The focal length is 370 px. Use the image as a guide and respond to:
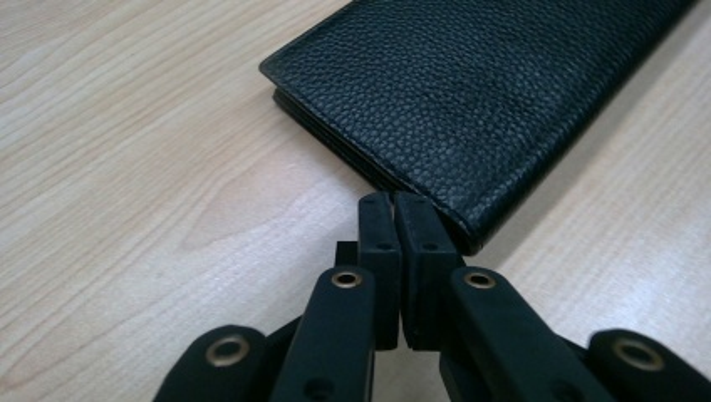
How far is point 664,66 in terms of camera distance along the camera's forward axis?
143mm

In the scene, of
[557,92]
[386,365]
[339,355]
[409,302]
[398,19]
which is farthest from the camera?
[398,19]

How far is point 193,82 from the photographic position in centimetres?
14.9

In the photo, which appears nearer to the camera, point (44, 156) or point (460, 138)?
point (460, 138)

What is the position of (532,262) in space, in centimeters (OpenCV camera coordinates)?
(5.4, 1.9, 11.0)

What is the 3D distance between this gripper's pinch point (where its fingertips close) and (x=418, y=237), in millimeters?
37

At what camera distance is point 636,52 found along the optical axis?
0.417 ft

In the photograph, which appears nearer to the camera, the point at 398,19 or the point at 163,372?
the point at 163,372

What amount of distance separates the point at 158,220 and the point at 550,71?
0.136 meters

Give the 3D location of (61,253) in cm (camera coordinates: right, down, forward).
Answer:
(-9.6, 1.7, 11.7)

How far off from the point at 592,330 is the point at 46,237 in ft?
0.565

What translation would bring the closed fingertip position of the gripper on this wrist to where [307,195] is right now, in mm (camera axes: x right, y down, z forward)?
(-26, -10, 10)

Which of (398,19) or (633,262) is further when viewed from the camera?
(398,19)

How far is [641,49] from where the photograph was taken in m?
0.128

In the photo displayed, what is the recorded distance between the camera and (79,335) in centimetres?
10.5

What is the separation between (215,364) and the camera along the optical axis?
0.054 m

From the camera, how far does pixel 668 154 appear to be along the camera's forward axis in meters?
0.125

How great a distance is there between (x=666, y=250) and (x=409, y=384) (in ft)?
0.290

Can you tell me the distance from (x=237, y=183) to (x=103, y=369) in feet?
0.217

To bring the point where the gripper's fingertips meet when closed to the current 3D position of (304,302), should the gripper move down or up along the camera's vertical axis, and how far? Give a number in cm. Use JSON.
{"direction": "down", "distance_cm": 2.2}

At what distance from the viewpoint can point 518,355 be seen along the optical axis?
2.01 inches

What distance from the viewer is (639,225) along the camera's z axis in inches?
4.50

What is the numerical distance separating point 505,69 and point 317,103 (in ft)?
0.201

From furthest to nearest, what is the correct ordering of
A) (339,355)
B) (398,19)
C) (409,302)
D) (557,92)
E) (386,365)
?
(398,19)
(557,92)
(386,365)
(409,302)
(339,355)

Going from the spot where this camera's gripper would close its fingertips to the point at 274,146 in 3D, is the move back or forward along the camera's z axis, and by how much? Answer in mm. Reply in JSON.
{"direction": "forward", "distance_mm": 20}

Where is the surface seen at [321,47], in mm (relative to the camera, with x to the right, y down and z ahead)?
(-13, -58, 137)

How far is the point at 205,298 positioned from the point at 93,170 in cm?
6.8
